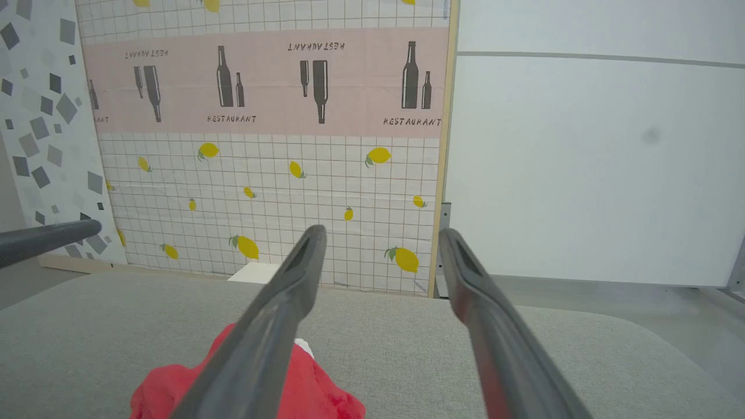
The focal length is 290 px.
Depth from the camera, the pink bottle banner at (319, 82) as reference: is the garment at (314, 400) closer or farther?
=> closer
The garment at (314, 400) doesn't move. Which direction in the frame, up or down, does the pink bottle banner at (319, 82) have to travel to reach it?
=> down
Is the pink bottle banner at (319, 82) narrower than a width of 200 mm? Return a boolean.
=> false
